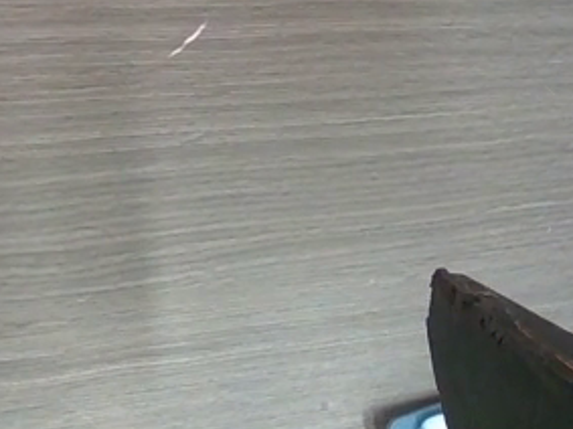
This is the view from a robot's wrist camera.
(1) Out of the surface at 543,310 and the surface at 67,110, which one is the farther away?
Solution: Farther: the surface at 543,310
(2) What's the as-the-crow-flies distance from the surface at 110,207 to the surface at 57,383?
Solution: Estimated: 0.080 m.
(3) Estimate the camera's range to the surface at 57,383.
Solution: Approximately 0.342 m.
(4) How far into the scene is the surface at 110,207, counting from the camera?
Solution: It's about 0.355 m away.
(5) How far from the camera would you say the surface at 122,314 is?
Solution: The camera is 0.353 m from the surface at 122,314.
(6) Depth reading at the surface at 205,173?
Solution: Roughly 0.370 m from the viewpoint.
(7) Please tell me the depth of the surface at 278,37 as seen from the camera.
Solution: That's 0.387 m.
